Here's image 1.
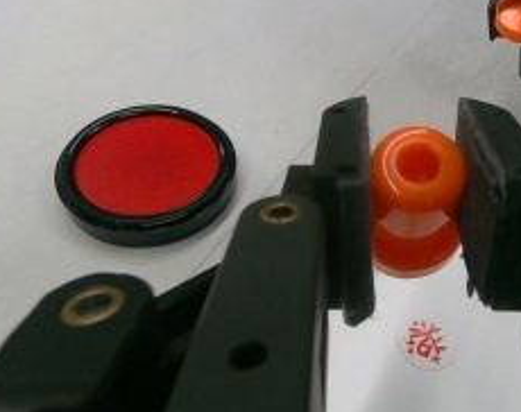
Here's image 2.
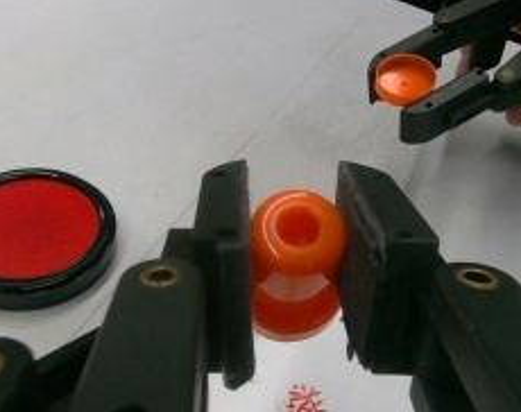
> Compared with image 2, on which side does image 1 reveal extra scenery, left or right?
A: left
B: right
A
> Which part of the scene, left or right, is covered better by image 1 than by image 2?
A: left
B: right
A
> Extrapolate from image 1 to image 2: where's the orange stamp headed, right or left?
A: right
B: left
B
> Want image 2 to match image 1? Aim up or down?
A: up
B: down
B
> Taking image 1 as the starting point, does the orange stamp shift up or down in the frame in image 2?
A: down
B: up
A
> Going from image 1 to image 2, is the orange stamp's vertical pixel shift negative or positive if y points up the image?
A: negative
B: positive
A
